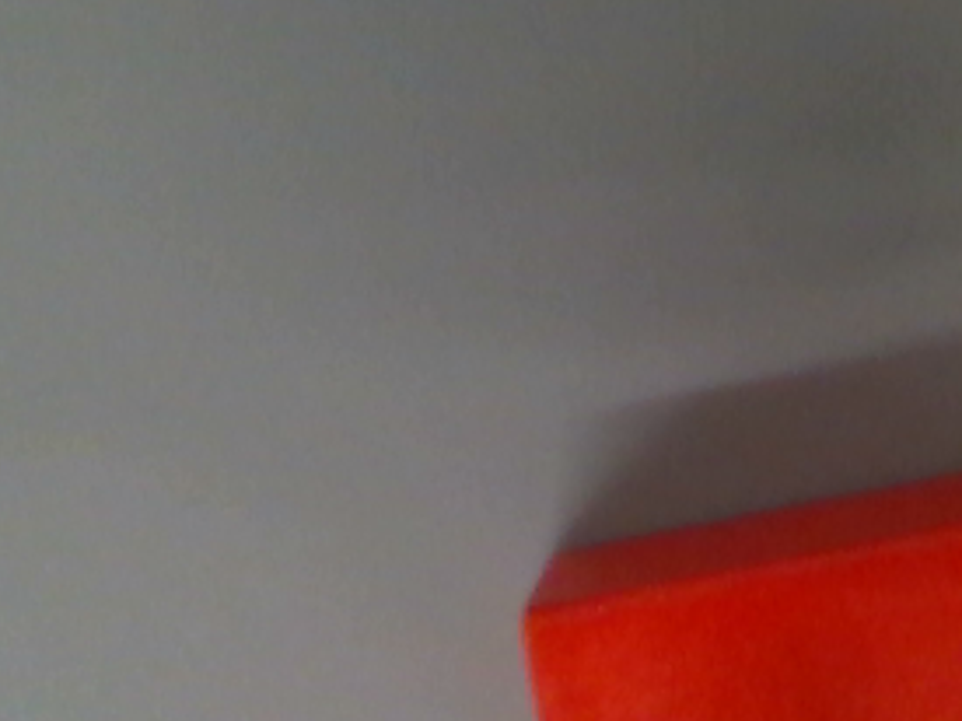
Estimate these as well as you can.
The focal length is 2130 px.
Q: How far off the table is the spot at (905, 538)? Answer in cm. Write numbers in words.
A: two centimetres
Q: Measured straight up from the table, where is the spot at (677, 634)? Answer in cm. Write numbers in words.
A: two centimetres
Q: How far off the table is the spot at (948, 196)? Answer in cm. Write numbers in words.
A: zero centimetres
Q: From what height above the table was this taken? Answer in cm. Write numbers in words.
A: eighteen centimetres
